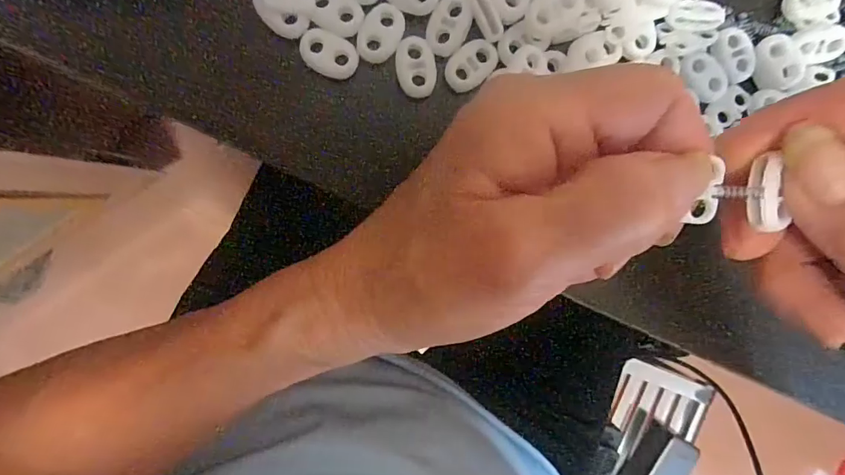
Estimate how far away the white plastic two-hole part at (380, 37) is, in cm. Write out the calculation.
Edge pixels: (393, 5), (366, 61)
True size ≈ 2.4 cm
Apparent size = √((393 − 366)² + (61 − 5)²) = 62 px
Focal length ≈ 450 px
Depth = focal length × true size ÷ apparent size = 450 × 2.4 ÷ 62 = 17.4 cm
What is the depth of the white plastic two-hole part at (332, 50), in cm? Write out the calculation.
Edge pixels: (300, 40), (358, 66)
True size ≈ 2.4 cm
Apparent size = √((358 − 300)² + (66 − 40)²) = 64 px
Depth = focal length × true size ÷ apparent size = 450 × 2.4 ÷ 64 = 16.9 cm
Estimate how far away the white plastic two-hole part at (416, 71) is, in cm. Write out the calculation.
Edge pixels: (410, 35), (420, 98)
True size ≈ 2.4 cm
Apparent size = √((420 − 410)² + (98 − 35)²) = 64 px
Depth = focal length × true size ÷ apparent size = 450 × 2.4 ÷ 64 = 16.9 cm
